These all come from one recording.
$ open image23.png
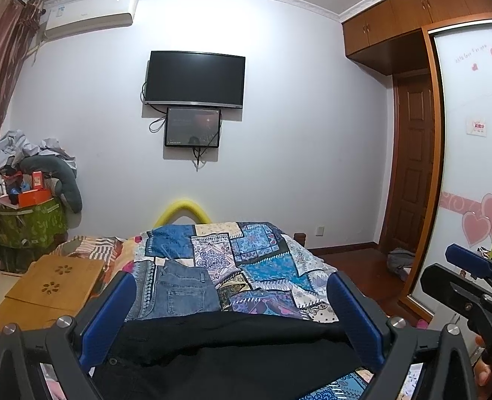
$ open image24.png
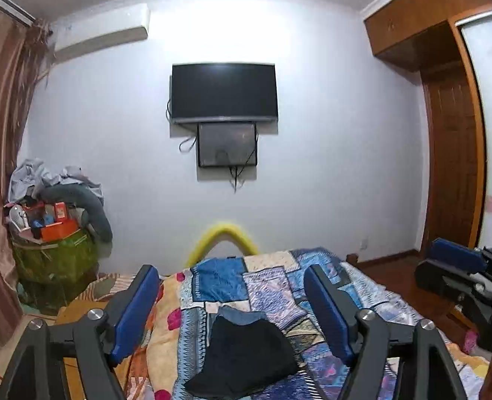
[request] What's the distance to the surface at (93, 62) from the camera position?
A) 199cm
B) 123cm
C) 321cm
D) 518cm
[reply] B)
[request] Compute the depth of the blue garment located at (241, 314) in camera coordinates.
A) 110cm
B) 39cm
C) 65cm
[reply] C)
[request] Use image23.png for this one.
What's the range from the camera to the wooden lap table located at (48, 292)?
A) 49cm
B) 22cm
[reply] A)
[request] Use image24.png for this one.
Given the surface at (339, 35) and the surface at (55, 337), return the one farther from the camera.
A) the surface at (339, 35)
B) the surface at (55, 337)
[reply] A)
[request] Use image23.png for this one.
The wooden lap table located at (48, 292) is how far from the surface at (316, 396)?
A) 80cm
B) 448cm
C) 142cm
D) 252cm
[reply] A)
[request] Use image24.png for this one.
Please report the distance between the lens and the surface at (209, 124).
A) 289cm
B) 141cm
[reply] B)
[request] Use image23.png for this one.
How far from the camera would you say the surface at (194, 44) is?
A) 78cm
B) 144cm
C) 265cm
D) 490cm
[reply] B)
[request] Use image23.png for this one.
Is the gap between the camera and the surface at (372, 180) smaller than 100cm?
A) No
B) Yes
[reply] A)
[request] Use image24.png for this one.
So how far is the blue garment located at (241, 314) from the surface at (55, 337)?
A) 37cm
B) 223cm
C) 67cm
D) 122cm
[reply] C)
